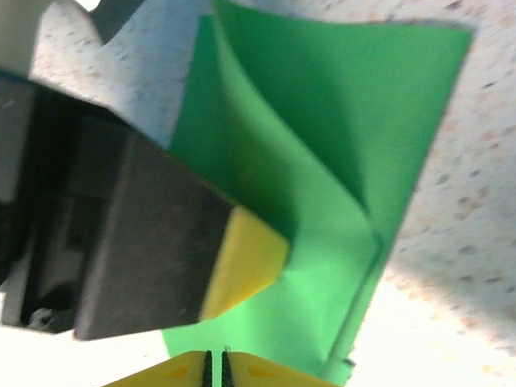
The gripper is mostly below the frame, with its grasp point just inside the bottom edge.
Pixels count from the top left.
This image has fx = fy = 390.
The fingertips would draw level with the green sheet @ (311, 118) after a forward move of 2.5 inches.
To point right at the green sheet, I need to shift 1.2 inches to the right and 1.8 inches up.
